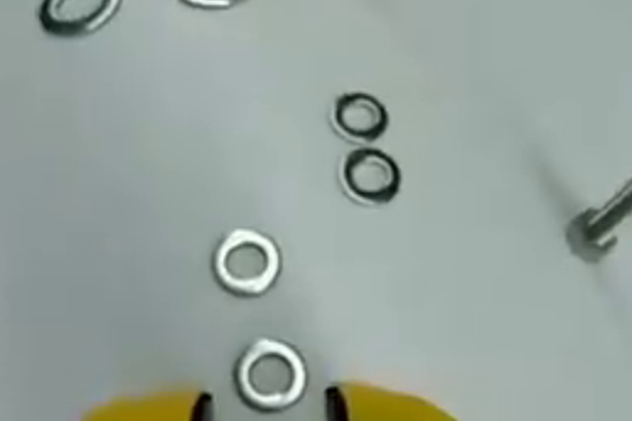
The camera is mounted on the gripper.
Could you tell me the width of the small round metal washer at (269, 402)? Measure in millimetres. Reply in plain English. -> About 19 mm, judging by the image.
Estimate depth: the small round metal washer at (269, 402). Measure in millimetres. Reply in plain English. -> Roughly 124 mm from the viewpoint.
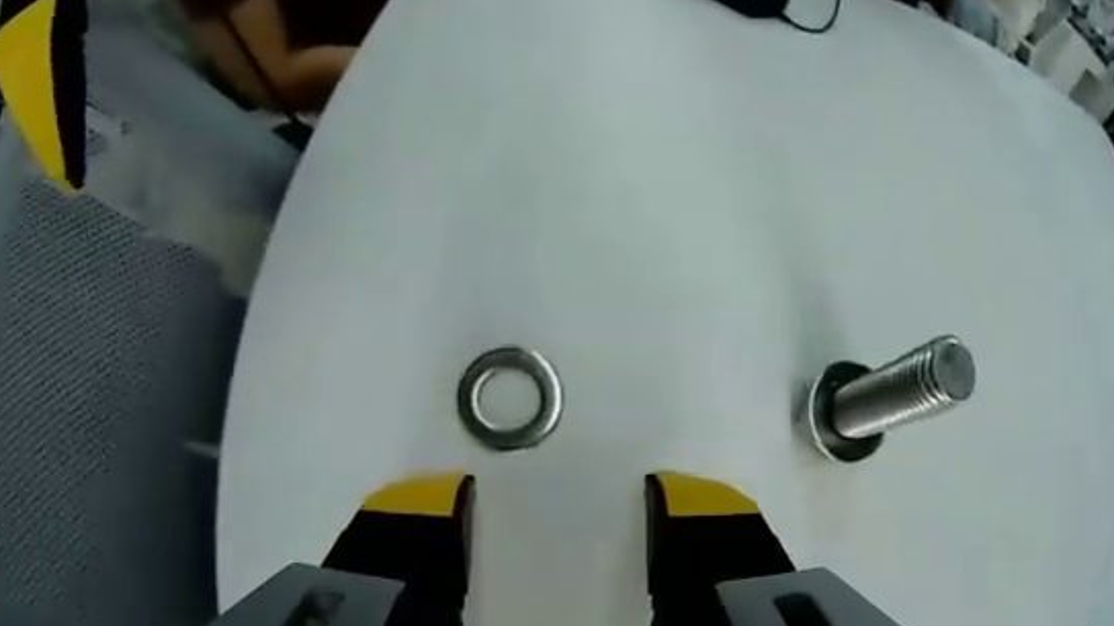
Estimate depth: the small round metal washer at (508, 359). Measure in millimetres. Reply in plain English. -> Roughly 150 mm from the viewpoint.
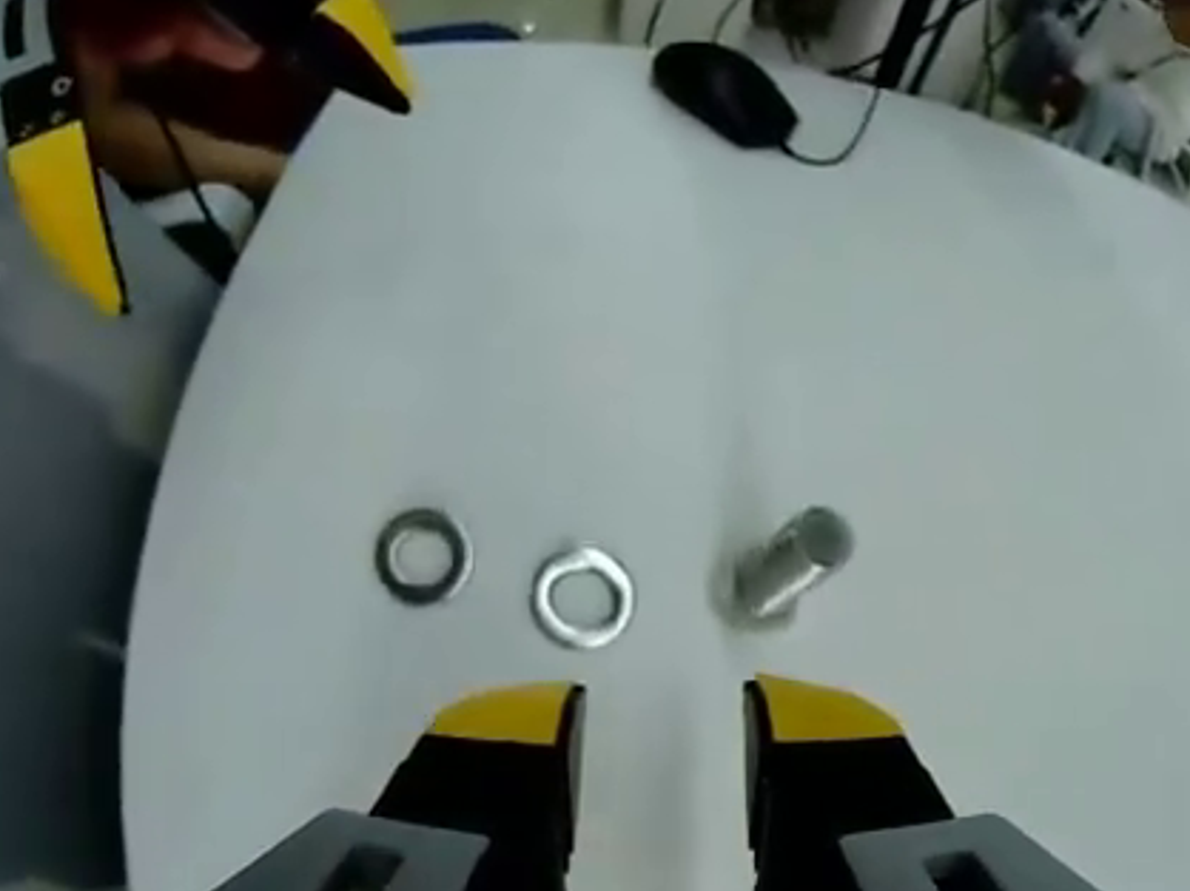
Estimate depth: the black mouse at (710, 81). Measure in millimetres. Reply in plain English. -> Roughly 337 mm from the viewpoint.
